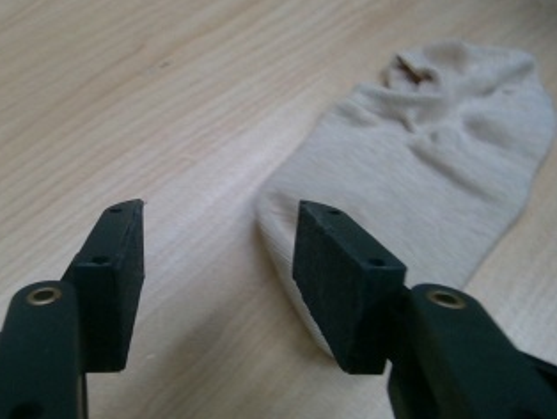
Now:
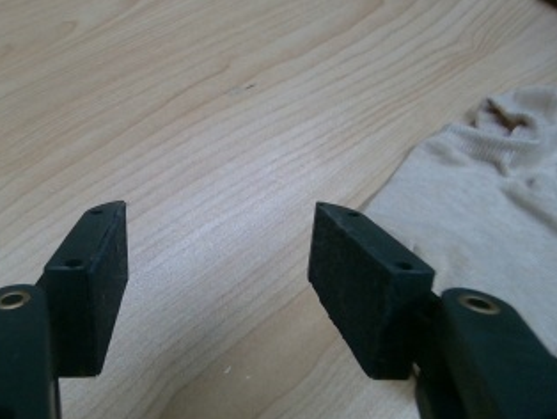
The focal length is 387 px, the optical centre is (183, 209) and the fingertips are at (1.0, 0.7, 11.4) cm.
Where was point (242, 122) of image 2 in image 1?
[156, 101]
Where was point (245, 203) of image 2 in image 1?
[153, 184]
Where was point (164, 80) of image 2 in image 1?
[78, 66]
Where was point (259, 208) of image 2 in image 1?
[168, 188]
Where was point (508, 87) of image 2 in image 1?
[420, 42]
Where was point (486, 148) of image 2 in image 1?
[393, 106]
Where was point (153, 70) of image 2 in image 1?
[67, 56]
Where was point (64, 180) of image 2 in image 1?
out of view
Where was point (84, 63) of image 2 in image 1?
out of view
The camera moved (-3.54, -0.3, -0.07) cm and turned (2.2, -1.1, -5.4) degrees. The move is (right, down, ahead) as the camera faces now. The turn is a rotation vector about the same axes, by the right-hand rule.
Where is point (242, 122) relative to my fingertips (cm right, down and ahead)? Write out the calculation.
In image 1: (156, 101)
Lens distortion: small
Corrected for the turn = (156, 101) rotated by (-2.2, 1.1, 5.4) degrees = (173, 115)
Shift in x = 173 - 242 = -69 px
Pixels from centre = 173 - 183 = -10 px
Depth = (focal length · move right - pixels from centre · move ahead) / shift = (387 · (-3.54) - (-10) · (-0.07)) / (-69) = (-1369.98 - 0.7) / (-69) = -1370.68 / (-69) = 19.9 cm
Right of the camera = (x - centre x) · depth / focal length = (242 - 183) · 19.9 / 387 = 3.0 cm
Down from the camera = (y - centre y) · depth / focal length = (122 - 209) · 19.9 / 387 = -4.5 cm
Offset = (right, down, depth) - fingertips = (3.0, -4.5, 19.9) - (1.0, 0.7, 11.4) = (2.0, -5.2, 8.5) cm
Would the fingertips close on that exact spot? no
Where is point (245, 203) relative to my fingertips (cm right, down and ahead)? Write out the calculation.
In image 1: (153, 184)
Lens distortion: small
Corrected for the turn = (153, 184) rotated by (-2.2, 1.1, 5.4) degrees = (162, 197)
Shift in x = 162 - 245 = -83 px
Pixels from centre = 162 - 183 = -21 px
Depth = (focal length · move right - pixels from centre · move ahead) / shift = (387 · (-3.54) - (-21) · (-0.07)) / (-83) = (-1369.98 - 1.47) / (-83) = -1371.45 / (-83) = 16.5 cm
Right of the camera = (x - centre x) · depth / focal length = (245 - 183) · 16.5 / 387 = 2.6 cm
Down from the camera = (y - centre y) · depth / focal length = (203 - 209) · 16.5 / 387 = -0.3 cm
Offset = (right, down, depth) - fingertips = (2.6, -0.3, 16.5) - (1.0, 0.7, 11.4) = (1.6, -1.0, 5.1) cm
Would the fingertips close on that exact spot? no
